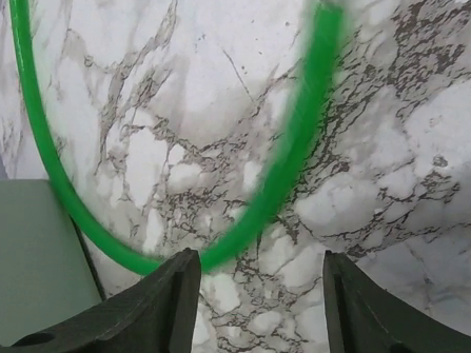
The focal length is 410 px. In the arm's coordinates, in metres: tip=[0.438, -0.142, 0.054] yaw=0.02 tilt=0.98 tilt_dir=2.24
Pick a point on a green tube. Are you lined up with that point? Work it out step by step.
Green tube: at (290, 156)
Where the gripper would land if it went straight down: (319, 245)
Error right in the picture ~ -0.013 m
Error up in the picture ~ 0.036 m
Picture right, in the arm's axes = (cos(yaw), sin(yaw)) = (cos(0.02), sin(0.02)) = (1.000, 0.020)
Picture up, in the arm's axes = (-sin(yaw), cos(yaw)) = (-0.020, 1.000)
Move = error right * picture right + error up * picture up = -0.013 * (1.000, 0.020) + 0.036 * (-0.020, 1.000) = (-0.014, 0.036) m
Goal = tip + move = (0.438, -0.142) + (-0.014, 0.036) = (0.424, -0.106) m
Distance to move = sqrt((-0.014)**2 + 0.036**2) = 0.039 m
Lined up (within 0.02 m)? 0.039 >= 0.02, so no
